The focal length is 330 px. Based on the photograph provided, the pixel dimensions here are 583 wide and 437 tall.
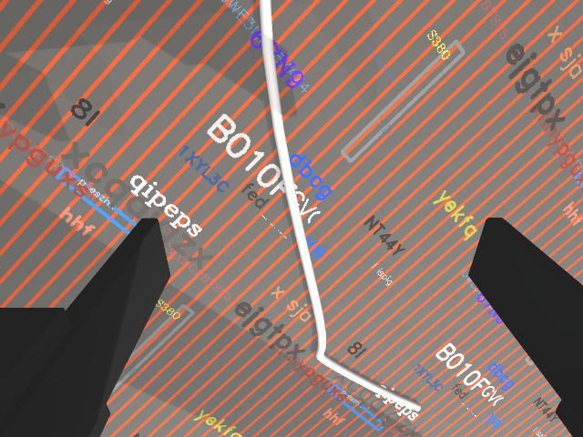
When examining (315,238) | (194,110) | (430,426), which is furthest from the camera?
(430,426)

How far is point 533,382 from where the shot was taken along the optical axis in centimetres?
22.4

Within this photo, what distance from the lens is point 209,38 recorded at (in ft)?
0.47

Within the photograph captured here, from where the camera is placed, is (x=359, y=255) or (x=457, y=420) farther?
(x=457, y=420)

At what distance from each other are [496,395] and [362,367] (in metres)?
0.10

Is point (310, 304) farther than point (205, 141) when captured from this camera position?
Yes

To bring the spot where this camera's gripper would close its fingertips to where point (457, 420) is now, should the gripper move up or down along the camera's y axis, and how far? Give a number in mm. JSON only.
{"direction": "down", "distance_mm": 128}

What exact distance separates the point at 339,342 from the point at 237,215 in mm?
98

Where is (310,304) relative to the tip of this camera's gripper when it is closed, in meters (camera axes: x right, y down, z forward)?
(0.001, 0.039, 0.078)

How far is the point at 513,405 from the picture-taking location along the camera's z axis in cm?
22.8

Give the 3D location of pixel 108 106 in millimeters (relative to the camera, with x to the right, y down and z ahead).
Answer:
(-80, -49, 145)

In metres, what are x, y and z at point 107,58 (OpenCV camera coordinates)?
(-0.078, -0.068, 0.140)

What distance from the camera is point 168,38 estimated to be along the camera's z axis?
140 millimetres

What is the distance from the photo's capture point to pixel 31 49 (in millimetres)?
136

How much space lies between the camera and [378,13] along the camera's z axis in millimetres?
147

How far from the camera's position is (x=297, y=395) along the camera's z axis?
203 mm

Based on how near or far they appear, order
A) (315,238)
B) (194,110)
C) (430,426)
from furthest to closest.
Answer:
1. (430,426)
2. (315,238)
3. (194,110)

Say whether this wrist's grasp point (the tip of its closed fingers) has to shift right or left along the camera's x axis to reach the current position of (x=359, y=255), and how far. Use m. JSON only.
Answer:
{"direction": "right", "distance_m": 0.028}

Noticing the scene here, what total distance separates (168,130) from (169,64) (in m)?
0.03

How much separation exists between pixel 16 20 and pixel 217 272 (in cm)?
13.6

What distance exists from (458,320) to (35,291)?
23.4 cm

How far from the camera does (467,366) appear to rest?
0.699ft

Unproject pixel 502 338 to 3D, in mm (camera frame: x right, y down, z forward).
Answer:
(134, 76, 210)

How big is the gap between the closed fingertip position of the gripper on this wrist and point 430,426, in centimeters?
19.5

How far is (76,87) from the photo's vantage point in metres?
0.14

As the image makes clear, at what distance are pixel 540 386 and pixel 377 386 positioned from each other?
0.12 m

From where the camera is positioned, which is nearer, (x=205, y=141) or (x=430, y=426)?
(x=205, y=141)
